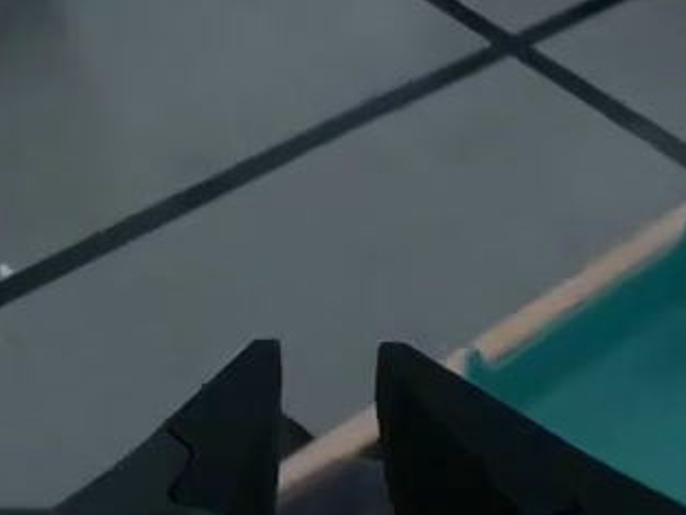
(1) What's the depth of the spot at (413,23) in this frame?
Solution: That's 83.7 inches.
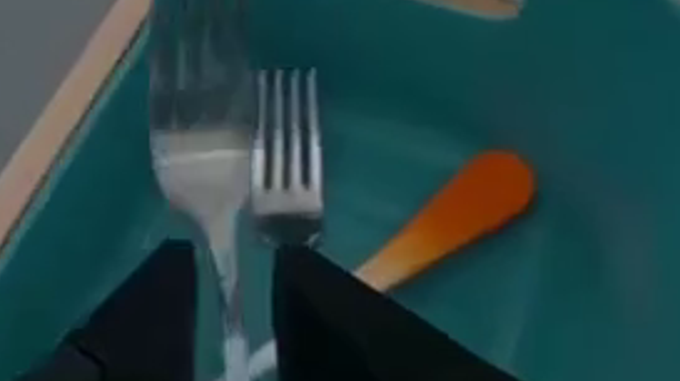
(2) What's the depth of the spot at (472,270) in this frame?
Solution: That's 9.7 inches.
